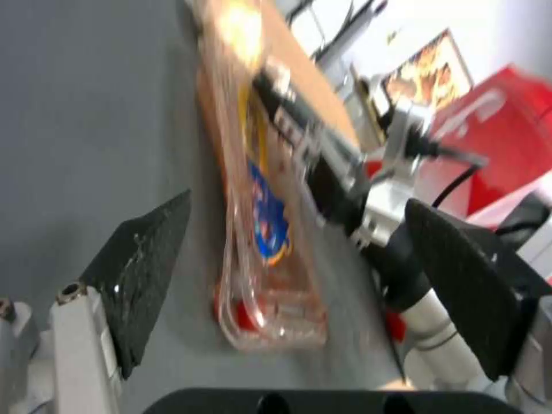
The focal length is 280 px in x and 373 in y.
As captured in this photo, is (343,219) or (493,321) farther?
(343,219)

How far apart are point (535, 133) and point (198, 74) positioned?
0.362 m

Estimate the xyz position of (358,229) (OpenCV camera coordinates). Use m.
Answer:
(0.064, 0.012, 0.216)

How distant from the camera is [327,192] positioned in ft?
0.700

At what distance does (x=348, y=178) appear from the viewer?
20.2 centimetres

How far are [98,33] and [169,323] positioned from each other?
14.4 cm

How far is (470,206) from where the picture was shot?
1.156 ft

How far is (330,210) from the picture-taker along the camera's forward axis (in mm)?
212

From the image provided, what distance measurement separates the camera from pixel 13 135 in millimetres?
120

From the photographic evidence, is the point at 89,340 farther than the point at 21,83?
No

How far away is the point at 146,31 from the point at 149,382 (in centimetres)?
18.9

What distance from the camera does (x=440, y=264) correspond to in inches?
4.03

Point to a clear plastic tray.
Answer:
[265, 230]

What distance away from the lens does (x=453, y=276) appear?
0.095 m

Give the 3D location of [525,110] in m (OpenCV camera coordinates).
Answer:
(0.289, -0.085, 0.321)

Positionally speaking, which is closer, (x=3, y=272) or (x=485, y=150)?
(x=3, y=272)

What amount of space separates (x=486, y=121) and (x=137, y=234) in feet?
1.379

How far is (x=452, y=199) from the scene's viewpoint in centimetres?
36.4
